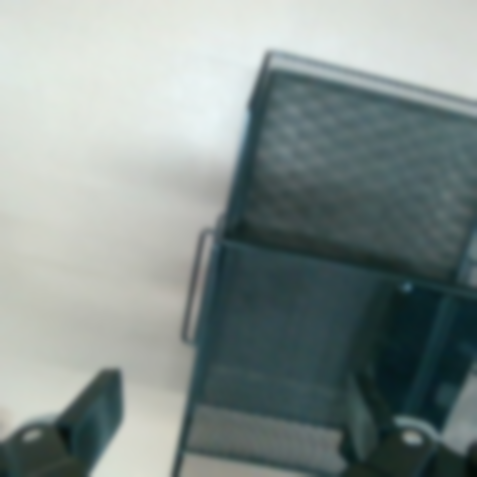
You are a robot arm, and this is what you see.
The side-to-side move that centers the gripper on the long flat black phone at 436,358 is fourteen centimetres to the right.
